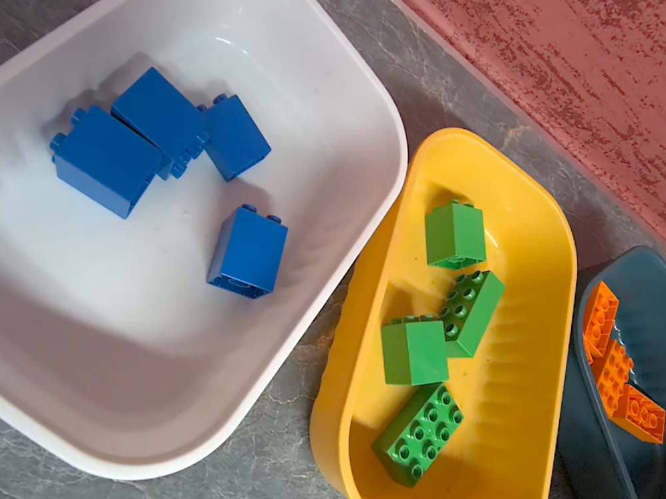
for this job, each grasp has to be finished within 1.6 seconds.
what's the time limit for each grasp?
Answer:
1.6 seconds
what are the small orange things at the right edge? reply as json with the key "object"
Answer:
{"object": "toy bricks"}
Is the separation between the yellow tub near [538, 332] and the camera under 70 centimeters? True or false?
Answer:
True
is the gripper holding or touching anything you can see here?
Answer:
nothing that's visible
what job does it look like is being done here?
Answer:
it looks like toy bricks are being sorted by colour into separate tubs.
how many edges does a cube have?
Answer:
a cube has 12 edges.
